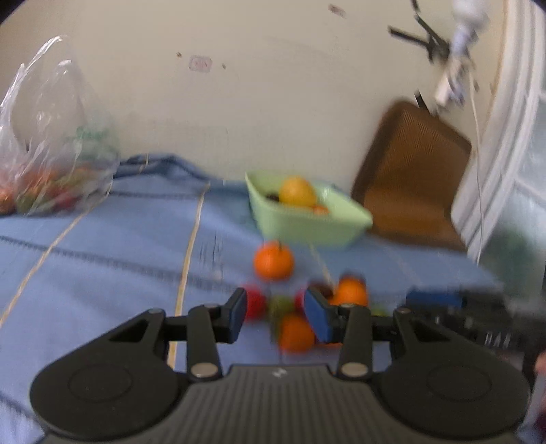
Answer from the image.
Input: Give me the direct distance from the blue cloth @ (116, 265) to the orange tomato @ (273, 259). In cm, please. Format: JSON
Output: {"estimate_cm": 15.3}
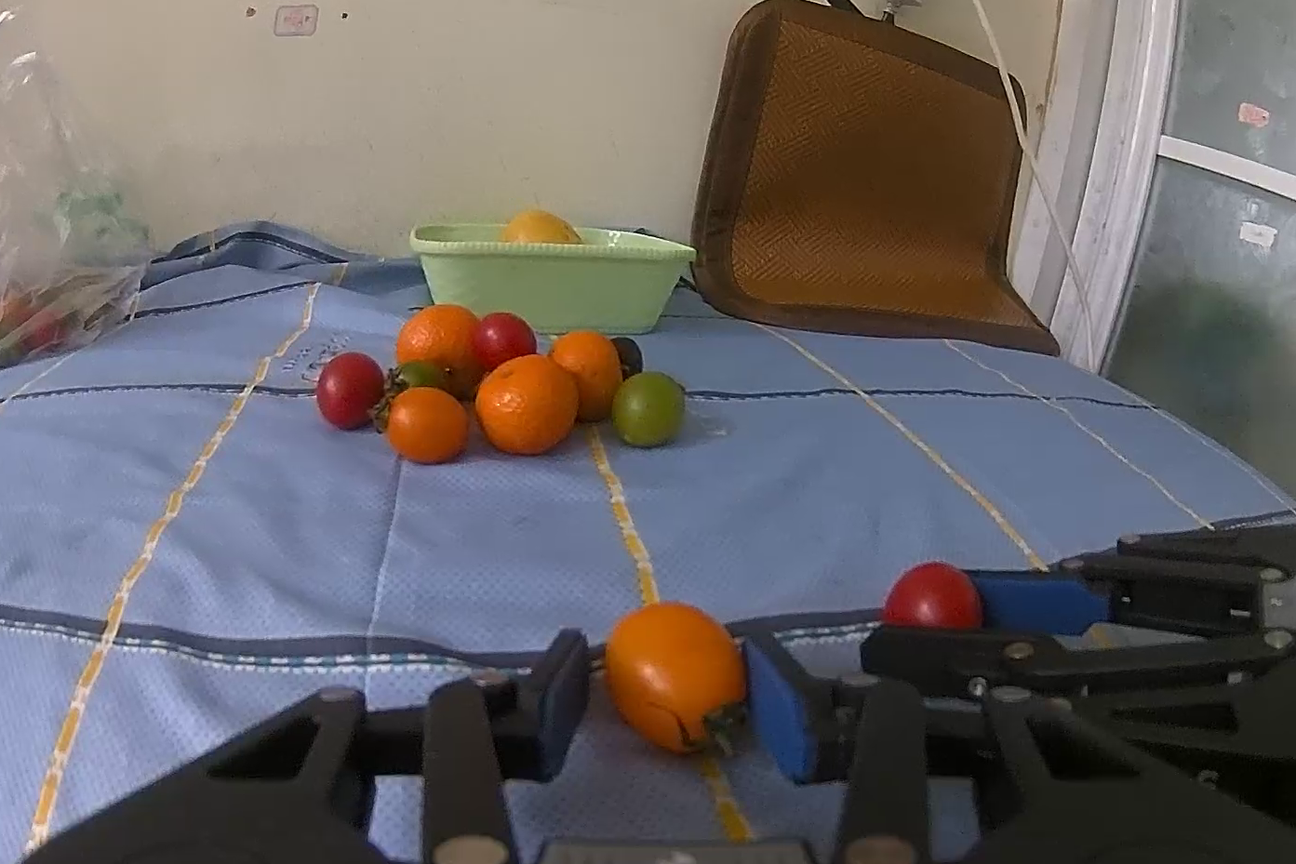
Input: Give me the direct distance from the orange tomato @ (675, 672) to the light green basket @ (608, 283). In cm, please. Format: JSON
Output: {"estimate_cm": 29.3}
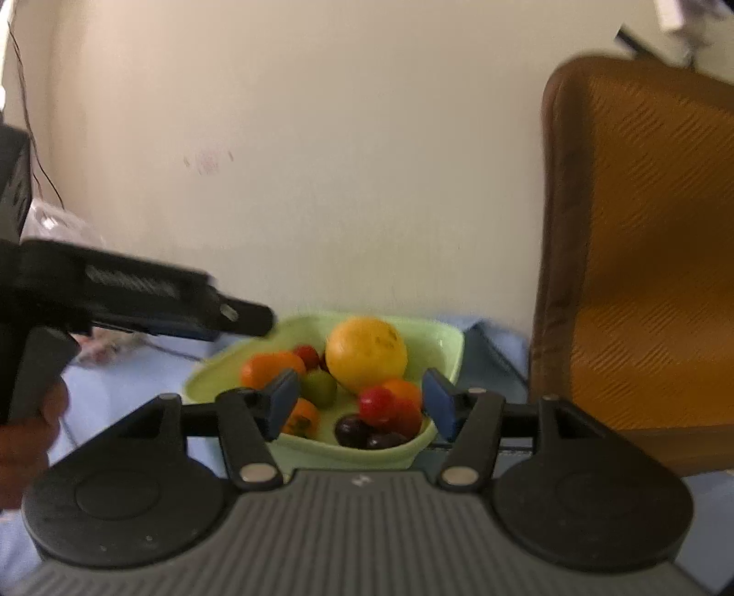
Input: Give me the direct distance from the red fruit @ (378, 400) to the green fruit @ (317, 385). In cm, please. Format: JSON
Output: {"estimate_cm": 7.6}
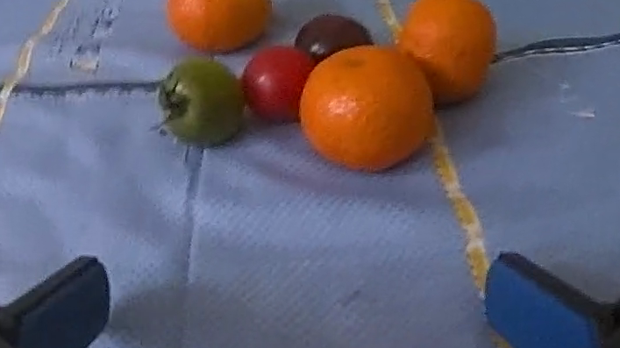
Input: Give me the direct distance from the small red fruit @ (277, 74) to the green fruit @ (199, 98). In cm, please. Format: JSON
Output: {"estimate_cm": 2.5}
